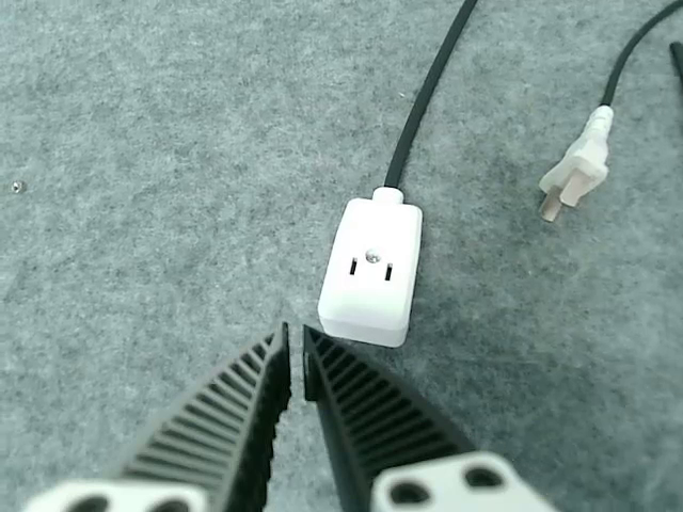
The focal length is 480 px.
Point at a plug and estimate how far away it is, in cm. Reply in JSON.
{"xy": [368, 285], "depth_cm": 15.6}
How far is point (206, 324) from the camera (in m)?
0.182
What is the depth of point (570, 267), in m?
0.174
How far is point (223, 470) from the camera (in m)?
0.078
